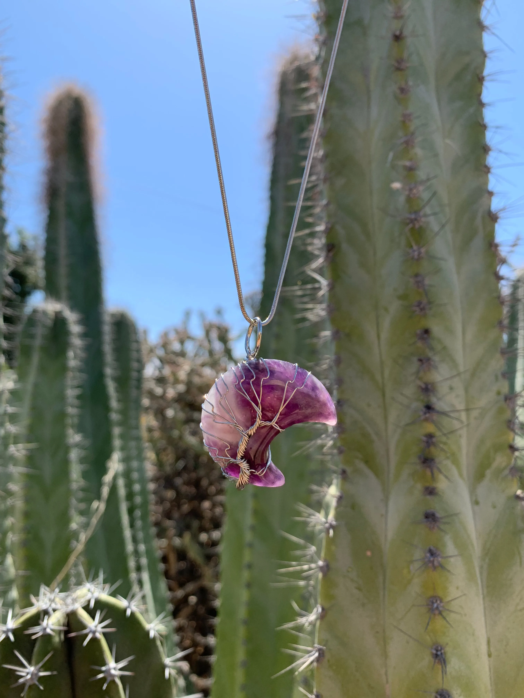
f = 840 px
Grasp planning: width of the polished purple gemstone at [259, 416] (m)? My estimate is 0.026 m.
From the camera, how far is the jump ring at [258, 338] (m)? Its depth is about 0.178 m.
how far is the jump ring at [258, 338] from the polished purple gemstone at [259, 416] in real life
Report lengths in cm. I get 1.8 cm.
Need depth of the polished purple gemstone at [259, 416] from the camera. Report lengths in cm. About 16.9 cm.
